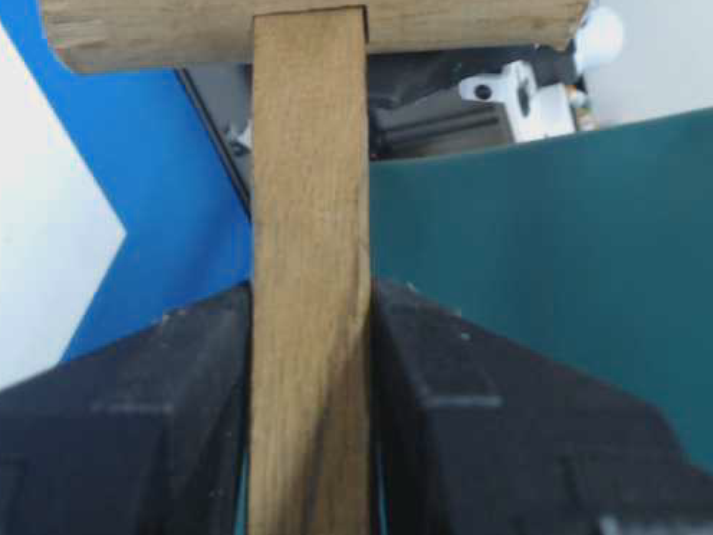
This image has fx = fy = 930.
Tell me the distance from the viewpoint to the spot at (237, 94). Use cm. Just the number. 72.9
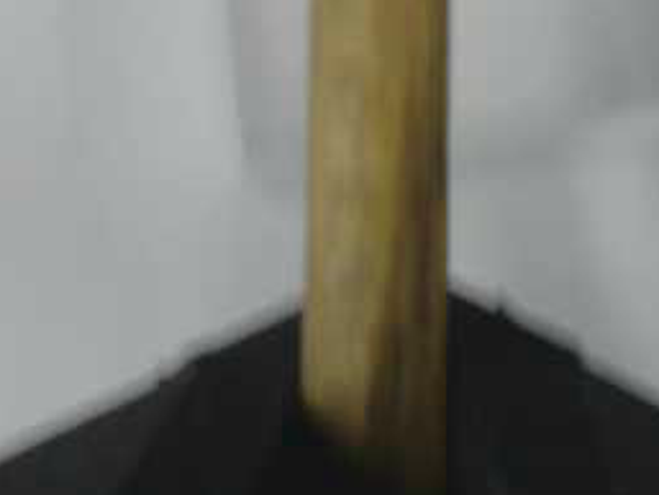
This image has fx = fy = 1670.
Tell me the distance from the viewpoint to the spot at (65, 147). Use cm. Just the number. 22.2
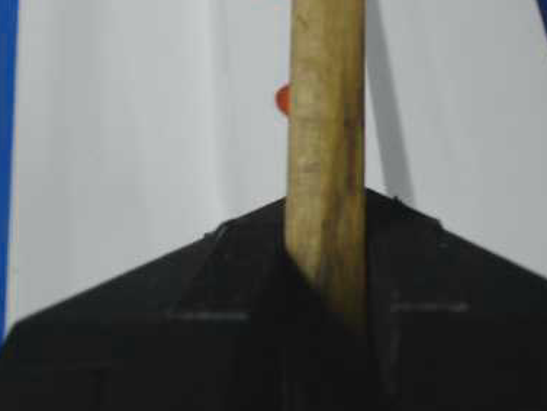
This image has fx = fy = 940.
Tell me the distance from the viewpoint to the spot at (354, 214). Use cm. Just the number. 12.7
